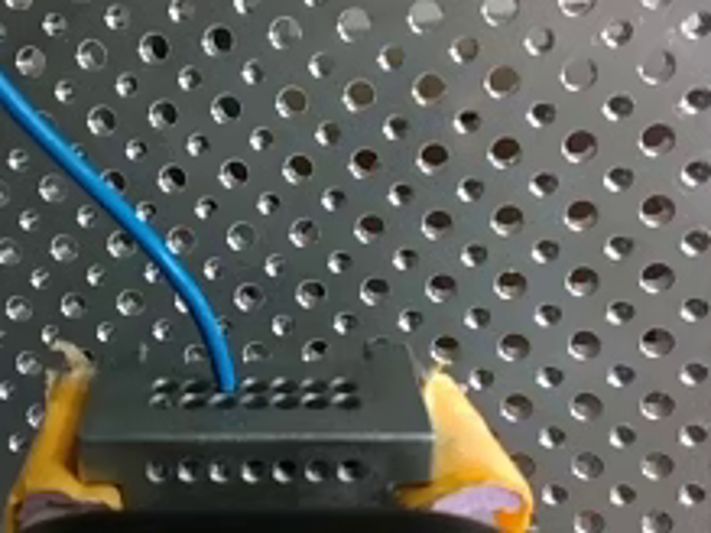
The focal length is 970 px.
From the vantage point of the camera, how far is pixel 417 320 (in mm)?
308

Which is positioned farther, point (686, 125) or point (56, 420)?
point (686, 125)

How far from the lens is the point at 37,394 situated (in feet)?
1.072

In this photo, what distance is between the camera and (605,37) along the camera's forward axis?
0.278 metres

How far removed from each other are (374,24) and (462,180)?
2.03 inches

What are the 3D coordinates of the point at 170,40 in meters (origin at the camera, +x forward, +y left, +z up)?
(0.287, 0.055, 0.067)

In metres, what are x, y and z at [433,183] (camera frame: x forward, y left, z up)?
(0.293, -0.023, 0.024)

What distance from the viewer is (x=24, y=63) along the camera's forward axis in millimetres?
295

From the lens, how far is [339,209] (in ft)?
0.977

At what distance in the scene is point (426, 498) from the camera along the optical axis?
0.401 feet

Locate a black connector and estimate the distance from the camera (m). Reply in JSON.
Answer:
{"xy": [261, 450], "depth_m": 0.119}

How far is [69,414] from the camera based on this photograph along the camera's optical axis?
127mm

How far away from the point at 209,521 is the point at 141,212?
0.226 metres

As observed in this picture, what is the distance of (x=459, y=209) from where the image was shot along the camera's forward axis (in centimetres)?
29.4

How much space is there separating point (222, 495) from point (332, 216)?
0.183 m

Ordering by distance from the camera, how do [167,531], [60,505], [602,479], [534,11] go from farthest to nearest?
[602,479] → [534,11] → [60,505] → [167,531]

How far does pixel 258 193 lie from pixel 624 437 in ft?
0.445

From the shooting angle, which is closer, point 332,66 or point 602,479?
point 332,66

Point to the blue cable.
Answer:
(34, 115)
